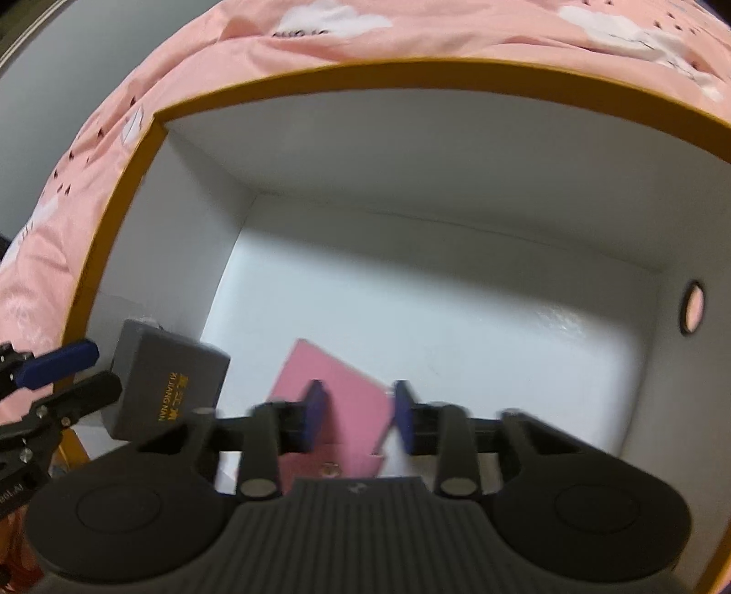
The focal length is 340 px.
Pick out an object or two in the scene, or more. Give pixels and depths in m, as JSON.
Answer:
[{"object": "pink wallet", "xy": [338, 402], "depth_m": 0.169}, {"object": "box floor", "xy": [457, 319], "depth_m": 0.174}]

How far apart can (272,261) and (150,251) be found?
8.7cm

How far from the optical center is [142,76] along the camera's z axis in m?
0.332

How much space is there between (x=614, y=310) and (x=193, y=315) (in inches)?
10.83

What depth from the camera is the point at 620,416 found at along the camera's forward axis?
125 mm

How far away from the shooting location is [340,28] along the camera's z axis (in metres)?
0.272

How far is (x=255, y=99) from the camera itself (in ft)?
0.414

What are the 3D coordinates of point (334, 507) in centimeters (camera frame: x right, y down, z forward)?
(-0.4, 3.2, 4.9)

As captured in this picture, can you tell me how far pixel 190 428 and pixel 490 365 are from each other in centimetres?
13.8

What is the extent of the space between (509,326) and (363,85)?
12.9 centimetres

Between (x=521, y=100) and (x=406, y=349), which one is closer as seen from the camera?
(x=521, y=100)

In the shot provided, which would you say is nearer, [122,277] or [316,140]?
[316,140]

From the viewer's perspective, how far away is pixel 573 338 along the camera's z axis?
146mm

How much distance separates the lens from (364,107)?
0.373 ft

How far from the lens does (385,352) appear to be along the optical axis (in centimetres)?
18.6

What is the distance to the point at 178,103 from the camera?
144 mm

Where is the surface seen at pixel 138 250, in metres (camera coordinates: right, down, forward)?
(-0.144, -0.037, 0.186)

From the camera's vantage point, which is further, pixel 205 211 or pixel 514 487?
pixel 205 211
